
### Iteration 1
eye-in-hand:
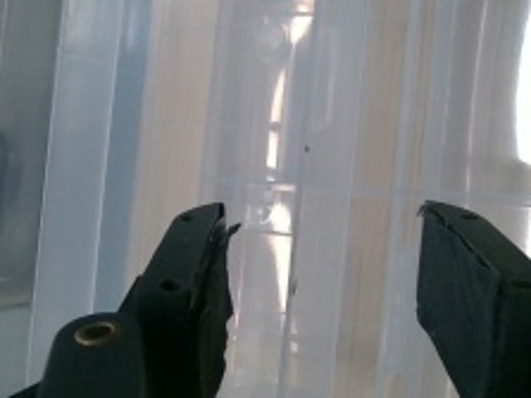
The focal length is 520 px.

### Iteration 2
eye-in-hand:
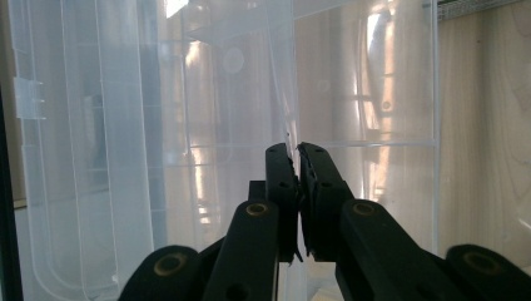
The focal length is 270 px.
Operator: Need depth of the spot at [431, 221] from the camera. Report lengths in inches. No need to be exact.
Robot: 10
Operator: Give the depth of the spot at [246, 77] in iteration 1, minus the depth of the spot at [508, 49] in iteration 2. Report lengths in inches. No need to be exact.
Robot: 7
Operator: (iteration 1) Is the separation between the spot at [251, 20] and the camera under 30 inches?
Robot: Yep.
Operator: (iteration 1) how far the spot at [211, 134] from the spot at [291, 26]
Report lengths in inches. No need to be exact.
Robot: 4
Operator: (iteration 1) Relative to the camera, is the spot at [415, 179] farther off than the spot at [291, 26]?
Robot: Nope.
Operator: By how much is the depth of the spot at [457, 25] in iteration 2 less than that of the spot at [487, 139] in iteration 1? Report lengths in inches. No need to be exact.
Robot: 2
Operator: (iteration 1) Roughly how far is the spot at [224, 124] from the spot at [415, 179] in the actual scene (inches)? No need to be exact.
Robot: 6
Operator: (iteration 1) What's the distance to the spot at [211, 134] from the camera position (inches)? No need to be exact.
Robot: 16
